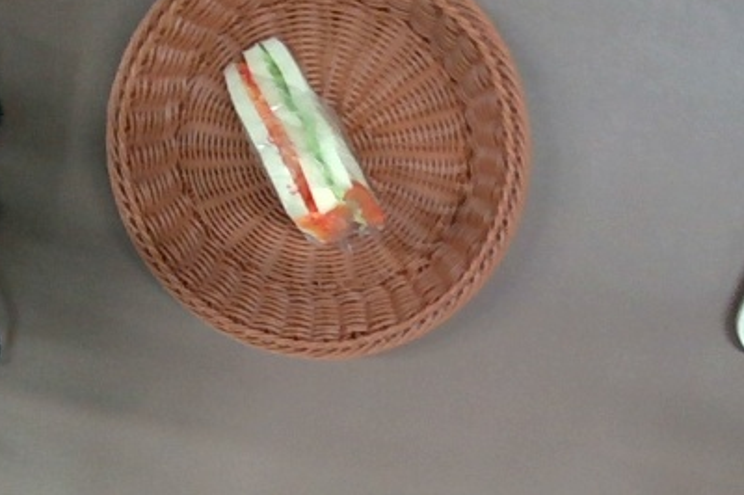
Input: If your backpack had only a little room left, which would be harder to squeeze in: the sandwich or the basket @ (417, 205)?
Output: The basket.
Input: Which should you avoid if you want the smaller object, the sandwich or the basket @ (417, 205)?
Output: The basket.
